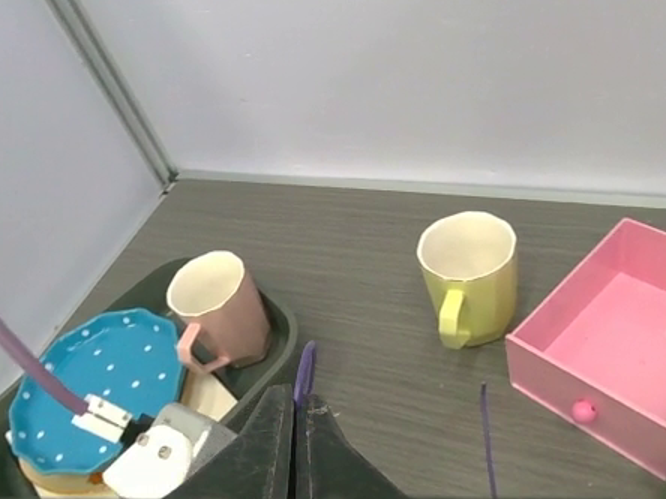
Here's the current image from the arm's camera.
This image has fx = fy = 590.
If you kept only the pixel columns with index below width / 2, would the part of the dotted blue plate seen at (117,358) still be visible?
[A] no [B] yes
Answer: [B]
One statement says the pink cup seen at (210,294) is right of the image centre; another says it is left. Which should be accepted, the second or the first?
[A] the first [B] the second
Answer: [B]
